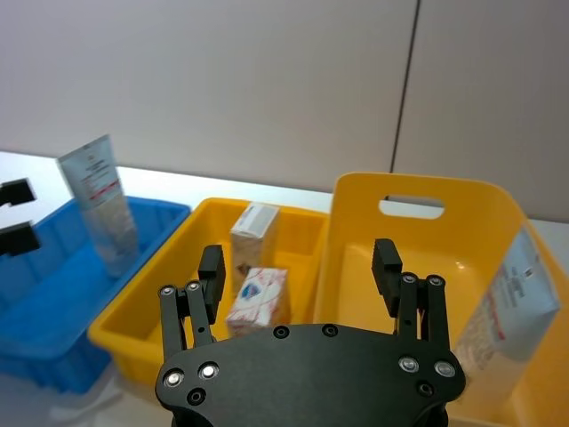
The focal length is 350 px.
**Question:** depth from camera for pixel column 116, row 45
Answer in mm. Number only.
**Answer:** 553

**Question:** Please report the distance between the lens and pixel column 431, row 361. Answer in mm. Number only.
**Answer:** 107

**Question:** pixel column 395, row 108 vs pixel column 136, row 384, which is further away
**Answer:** pixel column 395, row 108

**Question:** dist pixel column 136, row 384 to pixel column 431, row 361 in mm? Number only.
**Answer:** 318

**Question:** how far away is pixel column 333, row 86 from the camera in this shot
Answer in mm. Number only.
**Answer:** 493

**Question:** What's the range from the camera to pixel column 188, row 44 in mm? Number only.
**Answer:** 518

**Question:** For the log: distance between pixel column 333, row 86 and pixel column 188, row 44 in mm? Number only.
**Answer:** 227

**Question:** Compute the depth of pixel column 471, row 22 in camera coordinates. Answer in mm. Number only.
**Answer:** 404

